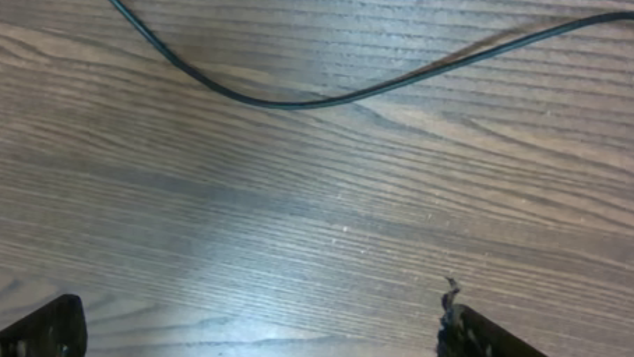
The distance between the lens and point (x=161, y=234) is 28cm.
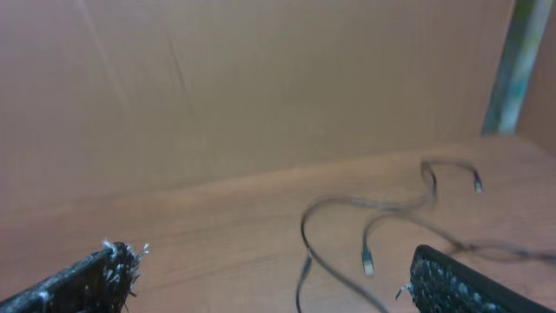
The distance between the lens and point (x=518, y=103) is 64cm.
